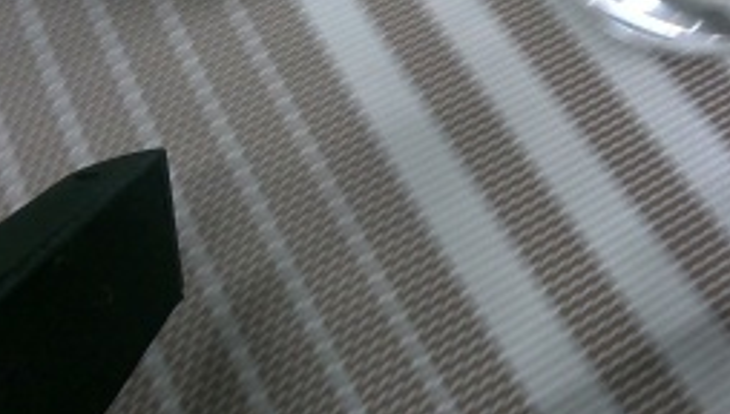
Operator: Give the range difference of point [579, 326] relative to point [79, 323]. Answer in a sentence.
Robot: Point [579, 326] is 0.032 m farther back.
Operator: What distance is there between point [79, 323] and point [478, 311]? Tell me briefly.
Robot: approx 0.061 m
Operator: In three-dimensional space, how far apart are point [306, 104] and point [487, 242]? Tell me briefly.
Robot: About 0.044 m.
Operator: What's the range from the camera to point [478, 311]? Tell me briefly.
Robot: Roughly 0.106 m.
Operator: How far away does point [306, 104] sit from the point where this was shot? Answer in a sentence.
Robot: Point [306, 104] sits about 0.123 m away.
